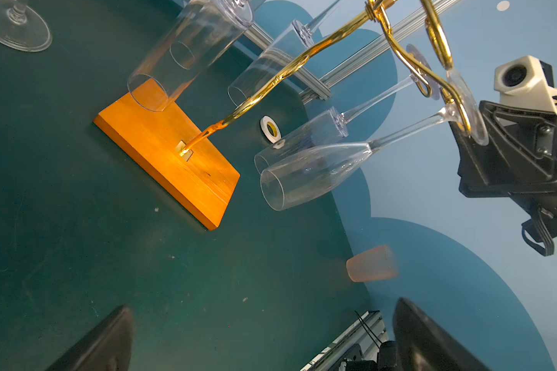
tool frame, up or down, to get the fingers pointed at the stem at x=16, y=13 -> up
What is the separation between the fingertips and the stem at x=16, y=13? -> about 397 mm
